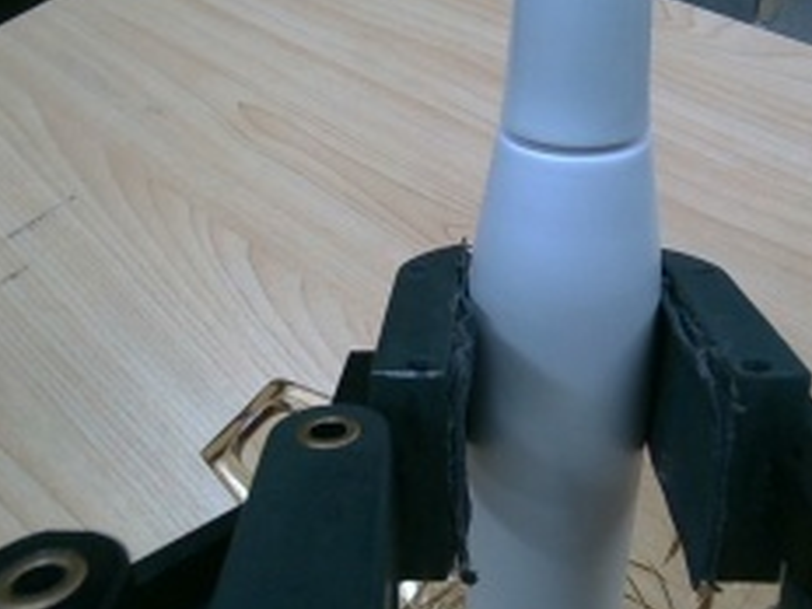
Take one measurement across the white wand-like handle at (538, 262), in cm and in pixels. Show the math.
Real size ≈ 2.1 cm
Opposite edges: (474, 262), (656, 262)
Size in the image = 656 - 474 = 182 px
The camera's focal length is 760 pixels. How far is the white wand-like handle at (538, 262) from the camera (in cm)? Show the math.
Distance from the camera = focal length × real size / size in the image = 760 × 2.1 / 182 = 8.8 cm
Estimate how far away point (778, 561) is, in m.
0.077
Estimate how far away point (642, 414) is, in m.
0.094
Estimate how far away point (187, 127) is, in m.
0.335
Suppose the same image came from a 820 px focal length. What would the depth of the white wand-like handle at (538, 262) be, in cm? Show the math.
Distance from the camera = focal length × real size / size in the image = 820 × 2.1 / 182 = 9.5 cm
